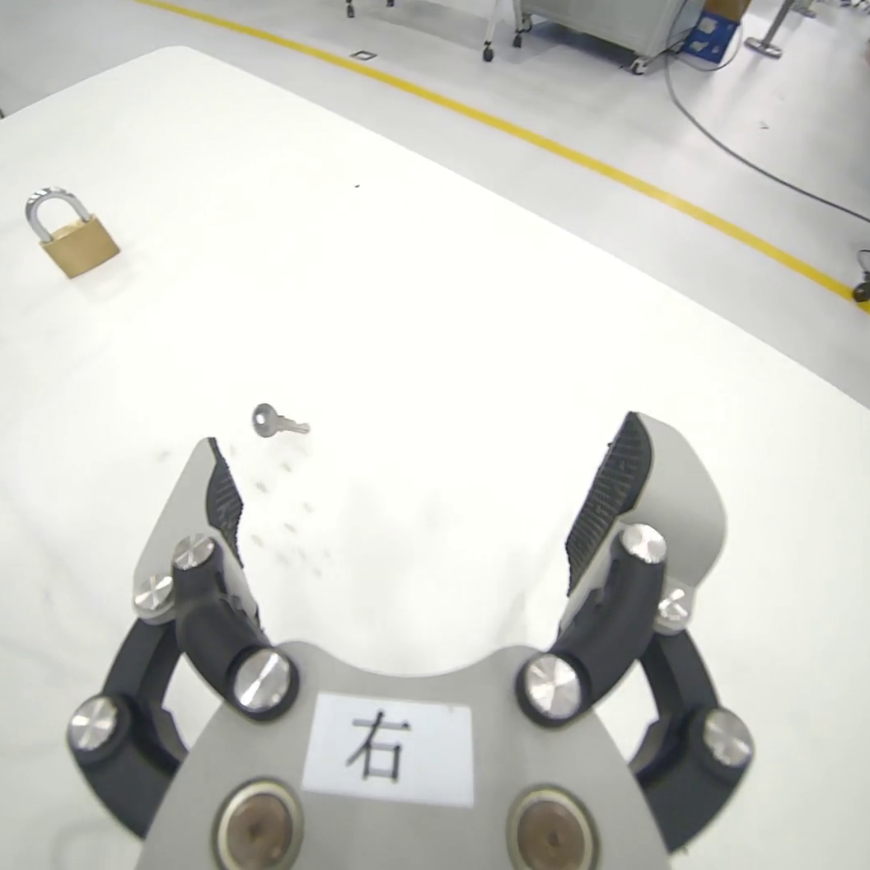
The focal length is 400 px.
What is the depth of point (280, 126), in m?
0.395
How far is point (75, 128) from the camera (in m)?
0.394
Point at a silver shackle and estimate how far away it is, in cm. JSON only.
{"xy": [45, 194], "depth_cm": 24.8}
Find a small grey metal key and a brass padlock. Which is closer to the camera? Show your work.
Small grey metal key: pixel (268, 421), depth ~ 22.7 cm
Brass padlock: pixel (81, 245), depth ~ 28.2 cm
Compare the depths: 22.7 < 28.2
Closer to the camera: small grey metal key
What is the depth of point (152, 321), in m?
0.274
